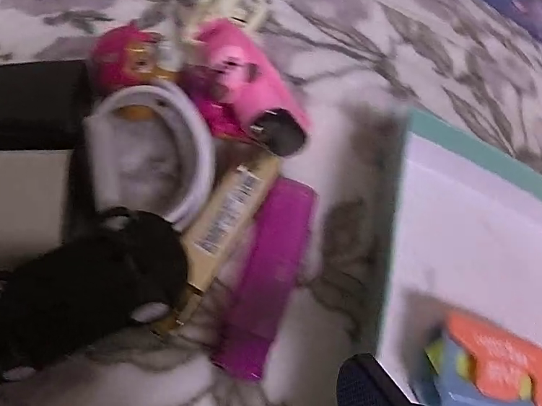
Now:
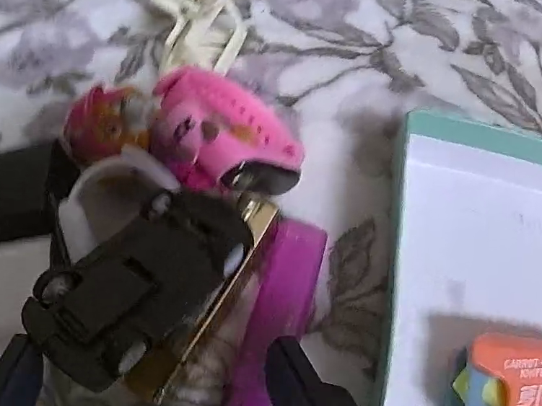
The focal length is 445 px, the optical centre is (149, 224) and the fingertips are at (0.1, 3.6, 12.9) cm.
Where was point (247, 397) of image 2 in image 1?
[243, 339]
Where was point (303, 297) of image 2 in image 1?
[296, 253]
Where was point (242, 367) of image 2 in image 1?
[238, 309]
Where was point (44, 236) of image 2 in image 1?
[60, 151]
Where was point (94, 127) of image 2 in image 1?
[124, 57]
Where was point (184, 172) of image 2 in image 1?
[212, 113]
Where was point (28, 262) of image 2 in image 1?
[37, 172]
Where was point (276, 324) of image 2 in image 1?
[270, 272]
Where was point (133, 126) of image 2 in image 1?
[163, 64]
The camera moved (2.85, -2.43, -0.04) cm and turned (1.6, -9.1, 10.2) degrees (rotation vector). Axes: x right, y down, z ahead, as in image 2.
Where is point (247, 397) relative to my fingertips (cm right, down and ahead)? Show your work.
In image 1: (243, 339)
Lens distortion: large, but it mostly cancels out here
With the camera's turn undone = (243, 339) rotated by (-1.6, 9.1, -10.2) degrees = (342, 333)
Disparity in x = 342 - 247 = 95 px
Pixels from centre = 342 - 149 = 193 px
Depth = (focal length * move right - pixels from centre * move ahead) / disparity = (445 * 2.85 - 193 * (-0.04)) / 95 = (1268.25 - (-7.72)) / 95 = 1275.97 / 95 = 13.4 cm
Right of the camera ≈ 3.2 cm
Down from the camera ≈ 5.7 cm
From the fingertips = (right, down, depth) - fingertips = (3.2, 5.7, 13.4) - (0.1, 3.6, 12.9) = (3.1, 2.1, 0.5) cm
Would closing now pinch that exact spot? no
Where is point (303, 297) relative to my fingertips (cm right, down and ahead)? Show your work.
In image 1: (296, 253)
Lens distortion: small
With the camera's turn undone = (296, 253) rotated by (-1.6, 9.1, -10.2) degrees = (384, 233)
Disparity in x = 384 - 303 = 81 px
Pixels from centre = 384 - 149 = 235 px
Depth = (focal length * move right - pixels from centre * move ahead) / disparity = (445 * 2.85 - 235 * (-0.04)) / 81 = (1268.25 - (-9.4)) / 81 = 1277.65 / 81 = 15.8 cm
Right of the camera ≈ 5.8 cm
Down from the camera ≈ 2.7 cm
From the fingertips = (right, down, depth) - fingertips = (5.8, 2.7, 15.8) - (0.1, 3.6, 12.9) = (5.7, -0.9, 2.9) cm
Would closing now pinch that exact spot? no
